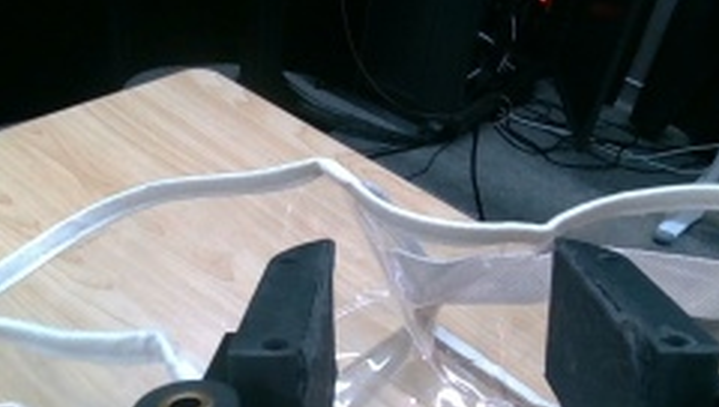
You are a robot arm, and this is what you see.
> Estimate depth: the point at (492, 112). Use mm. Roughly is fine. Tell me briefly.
Looks like 1932 millimeters.
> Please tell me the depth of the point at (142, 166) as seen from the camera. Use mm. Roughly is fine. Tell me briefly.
Around 523 millimeters.
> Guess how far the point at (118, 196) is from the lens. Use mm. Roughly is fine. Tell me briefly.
Close to 283 millimeters.
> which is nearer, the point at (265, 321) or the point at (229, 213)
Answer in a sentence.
The closer one is the point at (265, 321).
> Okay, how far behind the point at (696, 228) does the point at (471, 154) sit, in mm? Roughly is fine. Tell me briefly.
Something like 1540 millimeters.
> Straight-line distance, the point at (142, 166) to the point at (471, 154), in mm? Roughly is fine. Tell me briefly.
approx 1359 millimeters
